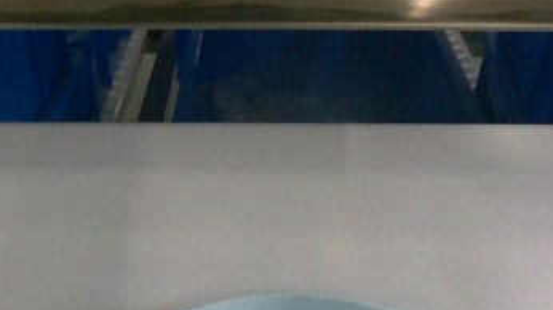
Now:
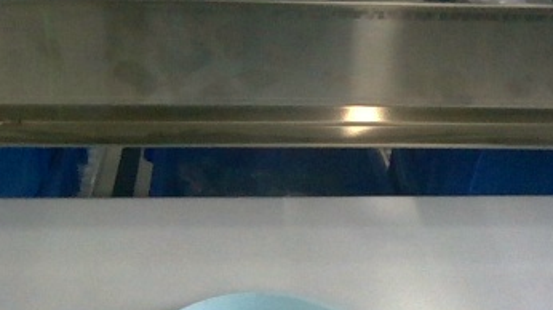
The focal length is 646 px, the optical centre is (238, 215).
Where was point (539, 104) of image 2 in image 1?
out of view
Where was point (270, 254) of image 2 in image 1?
[326, 220]
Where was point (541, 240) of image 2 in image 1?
out of view
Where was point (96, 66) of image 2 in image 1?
out of view
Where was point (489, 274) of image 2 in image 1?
out of view
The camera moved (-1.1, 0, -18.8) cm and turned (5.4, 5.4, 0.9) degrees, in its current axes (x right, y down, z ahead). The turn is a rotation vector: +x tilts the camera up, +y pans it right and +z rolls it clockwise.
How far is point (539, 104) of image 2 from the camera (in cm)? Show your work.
Same point in image 1: out of view, so can't triangulate
Estimated depth ~ 42.7 cm
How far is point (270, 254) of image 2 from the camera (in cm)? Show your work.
Same point in image 1: (326, 220)
Lens distortion: small
Corrected for the turn = (326, 220) rotated by (-5.4, -5.4, -0.9) degrees = (265, 280)
Shift in y = 280 - 254 = 26 px
Pixels from centre = 280 - 215 = 65 px
Depth = (focal length * move down - pixels from centre * move ahead) / shift = (646 * 0 - 65 * (-18.8)) / 26 = (0 - (-1222)) / 26 = 1222 / 26 = 47.0 cm
